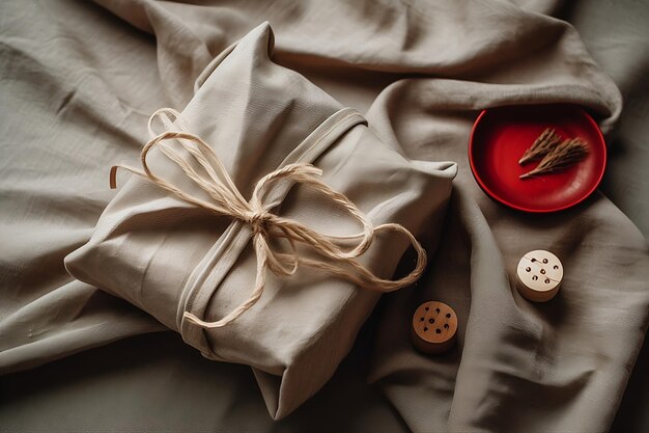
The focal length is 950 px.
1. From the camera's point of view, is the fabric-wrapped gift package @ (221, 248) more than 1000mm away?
no
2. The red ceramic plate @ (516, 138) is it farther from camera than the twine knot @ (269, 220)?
yes
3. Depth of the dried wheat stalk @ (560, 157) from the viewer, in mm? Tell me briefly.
In this image, the depth of the dried wheat stalk @ (560, 157) is roughly 726mm.
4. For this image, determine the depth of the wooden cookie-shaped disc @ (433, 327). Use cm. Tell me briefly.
In camera coordinates, the wooden cookie-shaped disc @ (433, 327) has a depth of 67.7cm.
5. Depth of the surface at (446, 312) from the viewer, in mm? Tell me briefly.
The depth of the surface at (446, 312) is 680mm.
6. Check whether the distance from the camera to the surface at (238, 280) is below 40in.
yes
